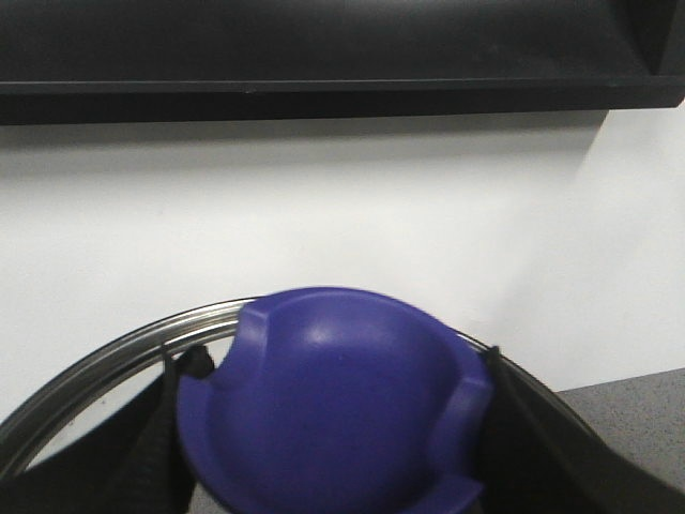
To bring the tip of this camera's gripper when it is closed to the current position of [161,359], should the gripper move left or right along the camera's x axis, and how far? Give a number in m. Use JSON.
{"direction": "left", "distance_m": 0.034}

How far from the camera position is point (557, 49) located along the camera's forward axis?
358mm

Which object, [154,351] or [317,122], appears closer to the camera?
[154,351]

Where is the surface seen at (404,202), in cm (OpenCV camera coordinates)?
(4.9, -2.6, 42.3)

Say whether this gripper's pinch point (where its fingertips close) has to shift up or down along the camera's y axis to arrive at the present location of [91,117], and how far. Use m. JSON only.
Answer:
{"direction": "up", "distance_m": 0.097}

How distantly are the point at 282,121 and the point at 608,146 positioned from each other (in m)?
0.286

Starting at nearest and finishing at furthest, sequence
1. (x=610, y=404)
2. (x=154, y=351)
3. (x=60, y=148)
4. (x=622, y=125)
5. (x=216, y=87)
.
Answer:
1. (x=154, y=351)
2. (x=216, y=87)
3. (x=60, y=148)
4. (x=622, y=125)
5. (x=610, y=404)

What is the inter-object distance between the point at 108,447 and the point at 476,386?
65 millimetres

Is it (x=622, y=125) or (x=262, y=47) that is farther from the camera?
(x=622, y=125)

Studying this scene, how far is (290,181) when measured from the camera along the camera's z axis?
39.0cm

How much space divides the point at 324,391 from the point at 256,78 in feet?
0.769

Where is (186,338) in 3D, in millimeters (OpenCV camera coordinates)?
(-48, 32, 163)

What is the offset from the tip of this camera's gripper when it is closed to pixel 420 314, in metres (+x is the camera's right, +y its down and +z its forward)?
(0.018, -0.015, 0.002)

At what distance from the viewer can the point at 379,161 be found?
40.5cm

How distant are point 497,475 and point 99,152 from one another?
0.321 m

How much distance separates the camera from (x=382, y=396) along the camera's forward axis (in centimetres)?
11.0

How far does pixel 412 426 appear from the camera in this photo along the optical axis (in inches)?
4.13

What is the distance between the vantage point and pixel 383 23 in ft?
1.090

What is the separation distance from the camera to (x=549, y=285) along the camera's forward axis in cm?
49.6

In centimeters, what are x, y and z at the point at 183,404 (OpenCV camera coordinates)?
(-2.9, 3.1, 9.7)

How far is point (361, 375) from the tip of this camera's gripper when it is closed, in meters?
0.006

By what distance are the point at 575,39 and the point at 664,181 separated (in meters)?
0.204

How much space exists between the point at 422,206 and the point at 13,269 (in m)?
0.297

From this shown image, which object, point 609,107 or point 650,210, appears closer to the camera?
point 609,107

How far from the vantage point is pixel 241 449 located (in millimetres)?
95

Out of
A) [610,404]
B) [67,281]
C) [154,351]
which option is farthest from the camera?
[610,404]

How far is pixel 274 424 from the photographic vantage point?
101mm
